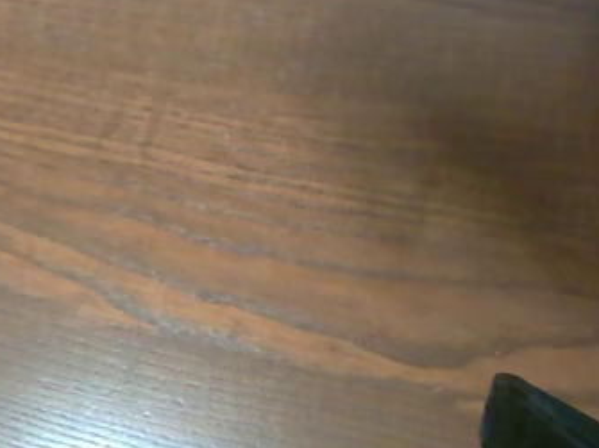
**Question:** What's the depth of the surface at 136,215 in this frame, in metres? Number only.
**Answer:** 0.29

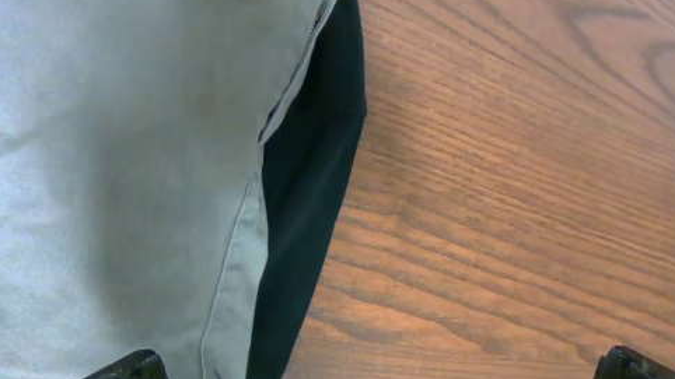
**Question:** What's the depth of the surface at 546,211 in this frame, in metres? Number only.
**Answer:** 0.30

